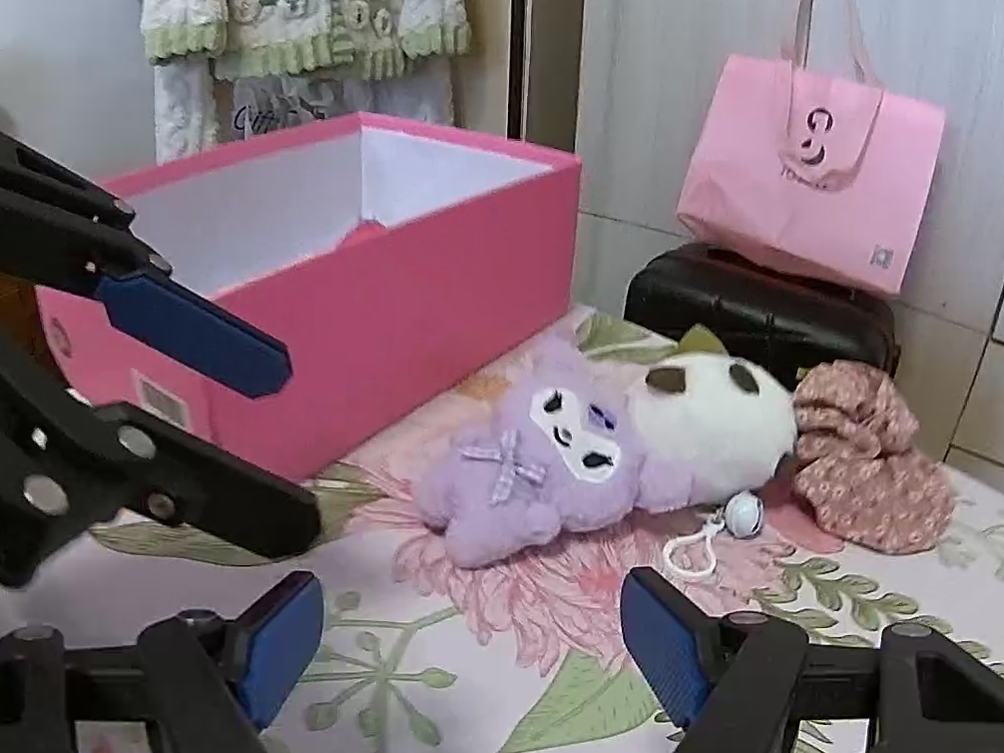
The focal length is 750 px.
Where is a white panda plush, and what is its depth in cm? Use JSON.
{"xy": [719, 410], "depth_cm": 31.3}
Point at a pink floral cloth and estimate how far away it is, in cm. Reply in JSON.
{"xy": [868, 470], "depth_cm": 31.3}
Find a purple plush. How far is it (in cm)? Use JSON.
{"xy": [539, 470], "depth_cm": 30.8}
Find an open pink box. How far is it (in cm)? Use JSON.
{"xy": [359, 301], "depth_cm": 33.4}
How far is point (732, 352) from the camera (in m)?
0.896
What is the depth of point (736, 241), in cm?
91.3
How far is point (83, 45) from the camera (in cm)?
131.2
